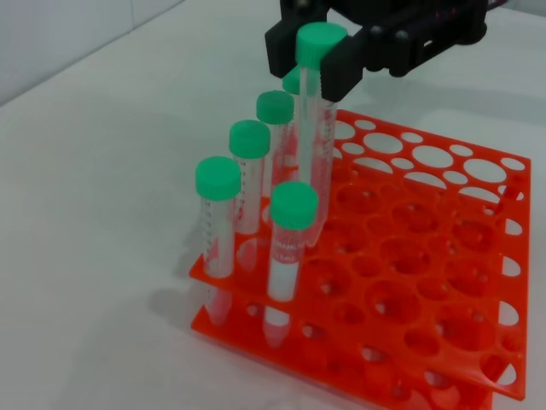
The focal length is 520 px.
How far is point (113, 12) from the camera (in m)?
0.576
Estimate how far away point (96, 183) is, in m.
0.402
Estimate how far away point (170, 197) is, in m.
0.396
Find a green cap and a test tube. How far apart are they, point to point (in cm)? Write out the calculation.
Green cap: pixel (294, 201), depth ~ 22.2 cm
Test tube: pixel (218, 172), depth ~ 23.2 cm
Difference across the image ~ 3.6 cm
Depth difference = 23.2 - 22.2 = 1.0 cm
Total distance = sqrt(difference across the image**2 + depth difference**2) = sqrt(3.6**2 + 1.0**2) = 3.7 cm
